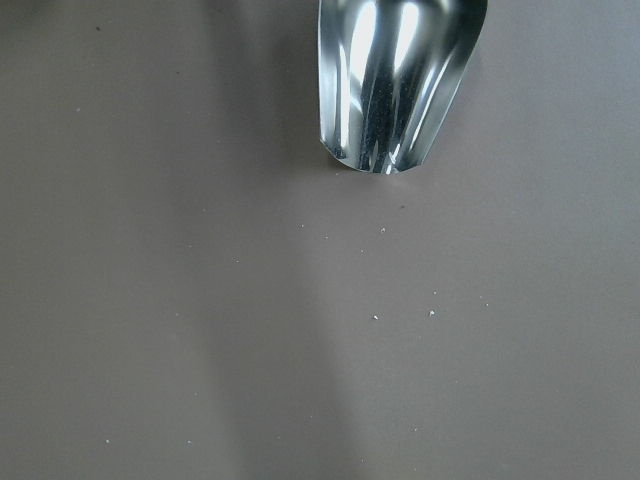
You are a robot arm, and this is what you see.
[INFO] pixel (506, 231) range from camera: 314 mm
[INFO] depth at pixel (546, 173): 308 mm
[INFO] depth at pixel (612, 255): 310 mm
